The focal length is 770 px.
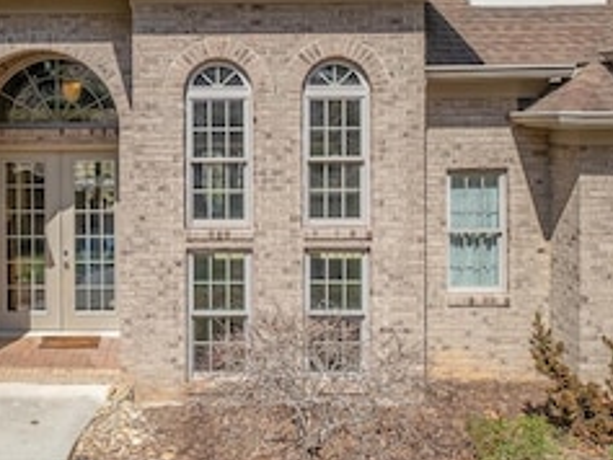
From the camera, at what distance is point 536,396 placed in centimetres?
1036

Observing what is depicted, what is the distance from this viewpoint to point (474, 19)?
10883 mm

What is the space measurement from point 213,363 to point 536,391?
13.4ft

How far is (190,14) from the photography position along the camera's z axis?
8761 mm

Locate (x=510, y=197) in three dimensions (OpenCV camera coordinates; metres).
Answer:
(2.59, -0.49, 10.68)

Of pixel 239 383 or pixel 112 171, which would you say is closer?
pixel 239 383

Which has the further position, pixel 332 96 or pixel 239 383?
pixel 332 96

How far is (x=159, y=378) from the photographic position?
925cm

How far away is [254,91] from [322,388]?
11.8ft

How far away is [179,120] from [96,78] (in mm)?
2059

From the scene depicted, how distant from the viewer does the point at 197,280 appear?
9.34 meters

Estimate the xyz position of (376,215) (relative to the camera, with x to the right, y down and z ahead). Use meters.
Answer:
(0.78, -0.21, 9.43)

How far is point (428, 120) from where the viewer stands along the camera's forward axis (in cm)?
1045

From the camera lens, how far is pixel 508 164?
10621mm

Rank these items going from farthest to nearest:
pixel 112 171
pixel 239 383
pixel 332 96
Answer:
pixel 112 171 > pixel 332 96 > pixel 239 383

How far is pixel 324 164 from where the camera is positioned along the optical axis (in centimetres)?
936

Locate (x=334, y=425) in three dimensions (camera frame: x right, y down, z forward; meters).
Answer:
(0.20, 1.67, 7.12)

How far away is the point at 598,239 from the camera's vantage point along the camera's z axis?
32.9 feet

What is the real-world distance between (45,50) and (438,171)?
5.43m

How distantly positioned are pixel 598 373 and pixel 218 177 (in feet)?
16.8

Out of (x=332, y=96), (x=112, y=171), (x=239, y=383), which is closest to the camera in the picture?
(x=239, y=383)

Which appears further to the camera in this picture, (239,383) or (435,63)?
(435,63)

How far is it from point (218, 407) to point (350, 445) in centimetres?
158
